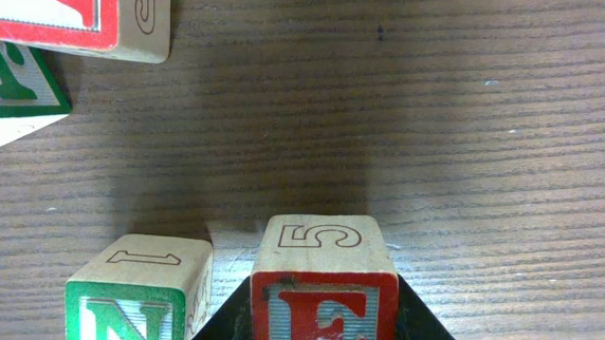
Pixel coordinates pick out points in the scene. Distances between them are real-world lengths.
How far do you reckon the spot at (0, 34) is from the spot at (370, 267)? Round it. 9 cm
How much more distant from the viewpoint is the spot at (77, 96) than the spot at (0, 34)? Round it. 3 cm
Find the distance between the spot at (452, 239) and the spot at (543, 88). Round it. 6 cm
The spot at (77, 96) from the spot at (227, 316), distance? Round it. 8 cm
